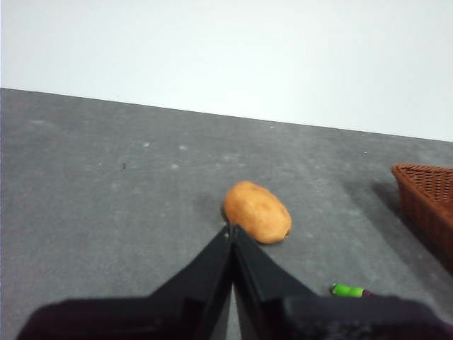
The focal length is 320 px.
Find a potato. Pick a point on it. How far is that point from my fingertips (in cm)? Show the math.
Where the fingertips would meet: at (231, 235), depth ≈ 13.3 cm
Potato: at (257, 211), depth ≈ 37.7 cm
Ahead = object depth − fingertip depth = 37.7 − 13.3 = 24.4 cm
Right of the fingertips ≈ 3.0 cm
Down from the fingertips ≈ 2.1 cm
Distance = √(ahead² + right² + down²) = √(24.4² + 3.0² + 2.1²) = 24.7 cm
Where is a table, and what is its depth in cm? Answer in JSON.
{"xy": [105, 176], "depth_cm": 45.8}
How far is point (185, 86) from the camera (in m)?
0.720
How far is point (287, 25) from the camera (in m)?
0.692
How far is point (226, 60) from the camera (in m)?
0.707
